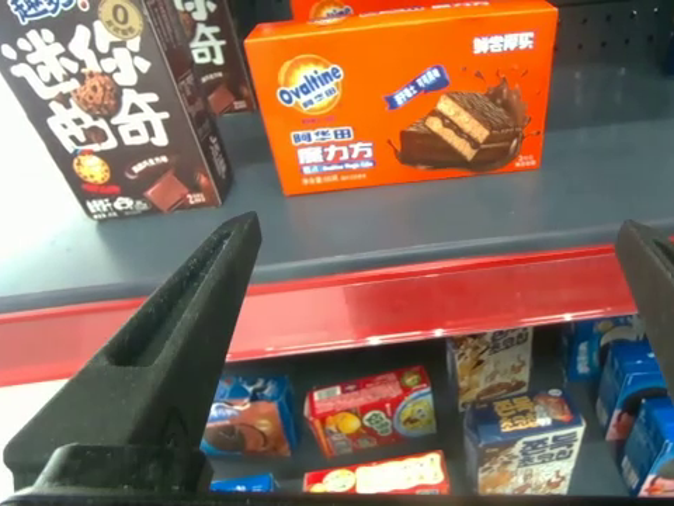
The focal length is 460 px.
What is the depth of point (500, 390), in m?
0.646
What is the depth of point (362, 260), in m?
0.254
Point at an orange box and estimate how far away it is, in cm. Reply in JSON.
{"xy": [403, 93], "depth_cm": 27.4}
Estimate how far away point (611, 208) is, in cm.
27.5
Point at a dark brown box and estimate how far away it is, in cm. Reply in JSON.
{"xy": [90, 55], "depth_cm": 24.3}
